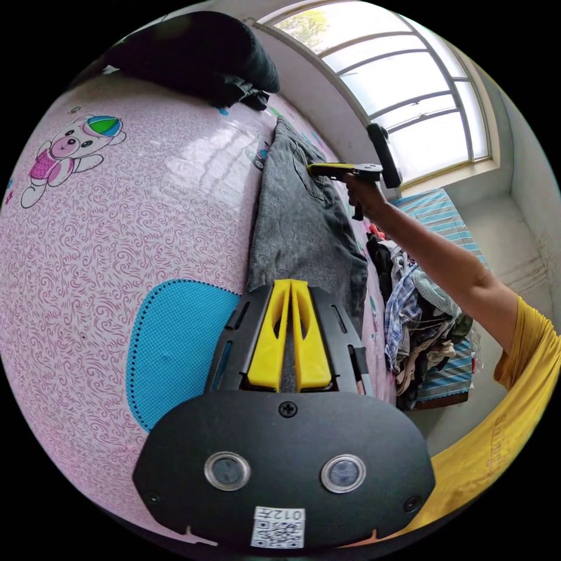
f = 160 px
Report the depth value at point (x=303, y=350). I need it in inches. 2.9 inches
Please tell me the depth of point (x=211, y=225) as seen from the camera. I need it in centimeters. 13.5 centimeters
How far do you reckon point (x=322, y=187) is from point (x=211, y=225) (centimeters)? 31.5 centimeters
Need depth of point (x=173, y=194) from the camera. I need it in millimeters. 109 millimeters
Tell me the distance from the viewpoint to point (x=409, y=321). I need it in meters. 0.570 meters
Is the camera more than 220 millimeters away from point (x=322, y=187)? Yes
